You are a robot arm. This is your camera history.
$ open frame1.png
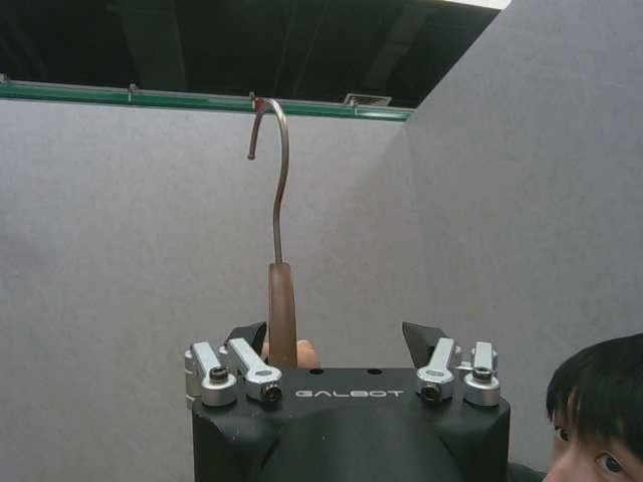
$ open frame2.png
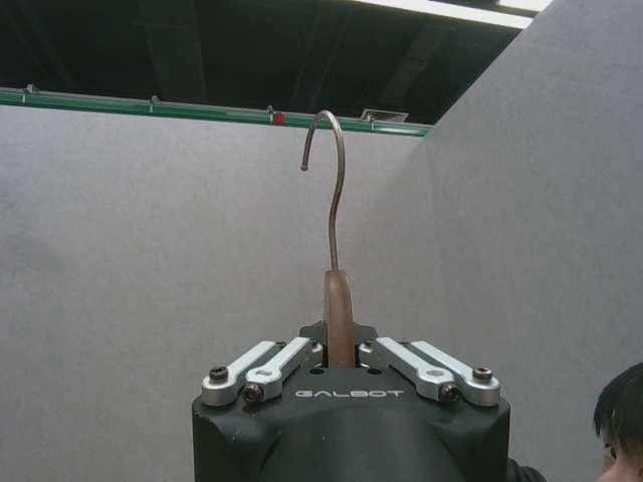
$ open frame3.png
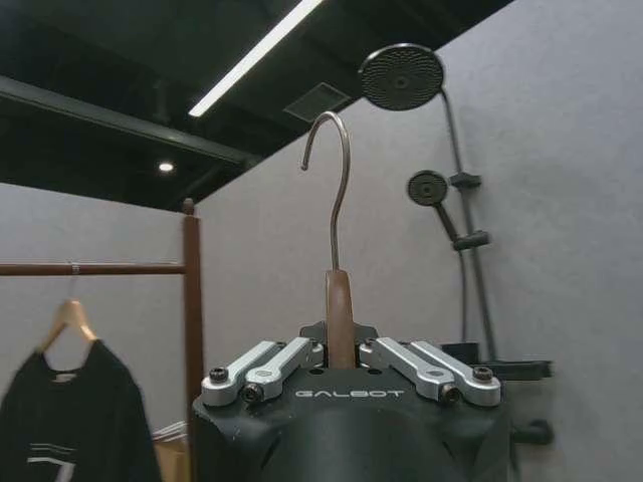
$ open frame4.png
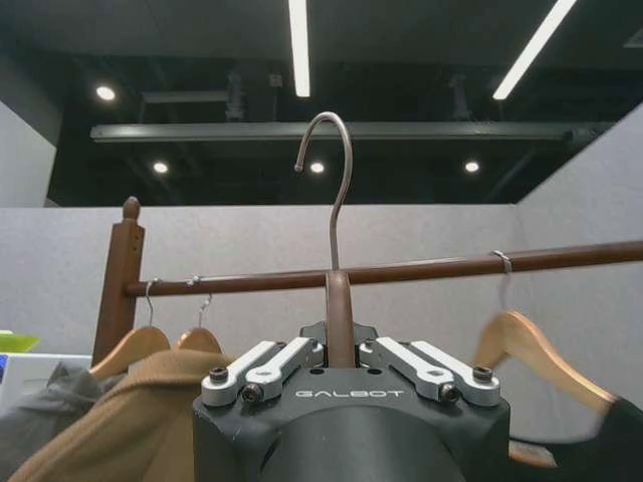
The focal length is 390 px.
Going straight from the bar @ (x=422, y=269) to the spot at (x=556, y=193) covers 1.81 m.
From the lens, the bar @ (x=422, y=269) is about 0.53 m away.
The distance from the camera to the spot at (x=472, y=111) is 4.68 m.
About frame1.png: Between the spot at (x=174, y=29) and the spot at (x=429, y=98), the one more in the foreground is the spot at (x=429, y=98).
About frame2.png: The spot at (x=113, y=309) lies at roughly 1.39 m from the camera.
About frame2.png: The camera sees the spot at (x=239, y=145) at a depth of 1.66 m.
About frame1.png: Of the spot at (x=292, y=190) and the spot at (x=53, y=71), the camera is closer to the spot at (x=292, y=190).
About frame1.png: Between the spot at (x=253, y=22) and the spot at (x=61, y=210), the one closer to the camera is the spot at (x=61, y=210).
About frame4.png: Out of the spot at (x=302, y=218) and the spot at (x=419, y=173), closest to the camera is the spot at (x=302, y=218).
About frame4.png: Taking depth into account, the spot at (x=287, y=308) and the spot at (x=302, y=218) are 0.54 m apart.
